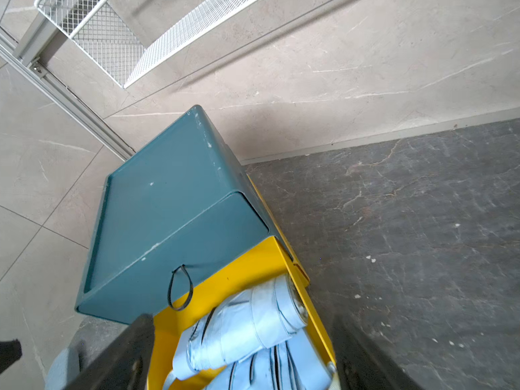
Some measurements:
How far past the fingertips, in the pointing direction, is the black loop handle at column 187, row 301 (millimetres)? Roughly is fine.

Estimated 70 mm.

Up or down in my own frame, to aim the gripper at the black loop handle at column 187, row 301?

You'd move down.

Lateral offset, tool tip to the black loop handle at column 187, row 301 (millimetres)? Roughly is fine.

Maybe 50 mm left.

